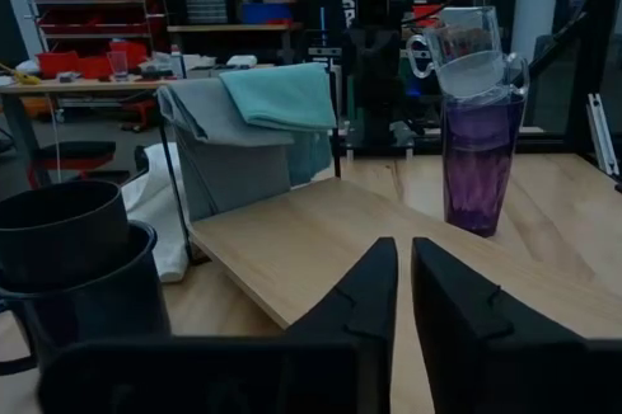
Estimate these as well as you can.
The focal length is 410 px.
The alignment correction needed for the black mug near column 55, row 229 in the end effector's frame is 20 cm to the left and 5 cm down.
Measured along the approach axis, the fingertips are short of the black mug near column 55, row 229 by 13 cm.
